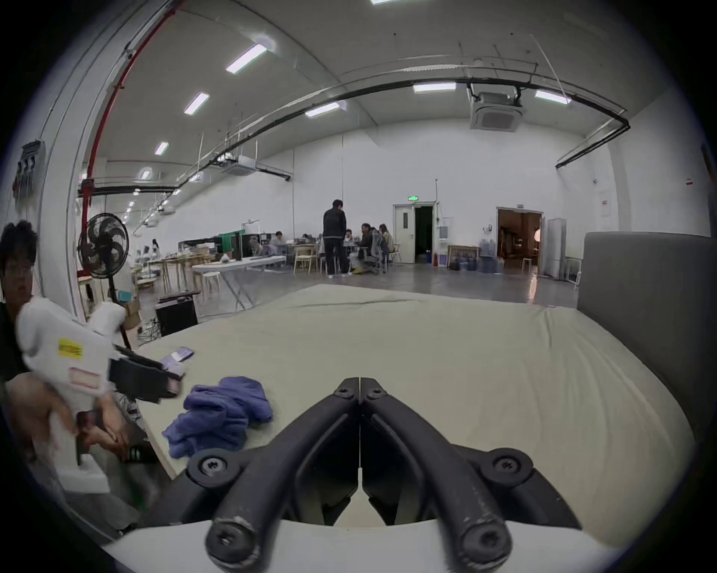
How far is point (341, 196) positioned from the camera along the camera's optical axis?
7407 millimetres

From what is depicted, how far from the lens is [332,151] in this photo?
7120 millimetres

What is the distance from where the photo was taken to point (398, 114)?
539.7cm

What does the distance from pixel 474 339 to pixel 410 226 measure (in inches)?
260.13

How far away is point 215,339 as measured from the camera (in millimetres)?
715

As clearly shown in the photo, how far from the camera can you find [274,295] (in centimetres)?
342.1

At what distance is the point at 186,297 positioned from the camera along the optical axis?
5.124 feet

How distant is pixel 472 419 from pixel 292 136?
932.0cm

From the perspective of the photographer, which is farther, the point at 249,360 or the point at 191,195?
the point at 191,195

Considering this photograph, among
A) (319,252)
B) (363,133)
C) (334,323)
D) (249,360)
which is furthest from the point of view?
(363,133)

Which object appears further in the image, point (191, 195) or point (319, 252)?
point (191, 195)

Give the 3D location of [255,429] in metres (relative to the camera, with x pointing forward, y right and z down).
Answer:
(0.337, -0.210, 0.292)

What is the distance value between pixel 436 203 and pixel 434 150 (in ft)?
6.04

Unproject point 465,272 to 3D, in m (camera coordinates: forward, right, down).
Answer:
(5.393, 2.946, -0.389)

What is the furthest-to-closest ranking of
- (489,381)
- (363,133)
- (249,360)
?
(363,133) > (249,360) > (489,381)

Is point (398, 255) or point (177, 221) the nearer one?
point (398, 255)

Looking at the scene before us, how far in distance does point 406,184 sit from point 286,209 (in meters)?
5.15

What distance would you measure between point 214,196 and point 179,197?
2.05 m

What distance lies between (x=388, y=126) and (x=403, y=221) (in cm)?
357.5

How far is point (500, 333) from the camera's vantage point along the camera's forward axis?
2.403 ft

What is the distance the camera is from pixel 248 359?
0.61 m

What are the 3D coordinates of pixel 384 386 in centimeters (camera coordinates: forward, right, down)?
(49.5, 6.4, 25.1)

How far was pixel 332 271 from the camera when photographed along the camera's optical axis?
494.3 cm
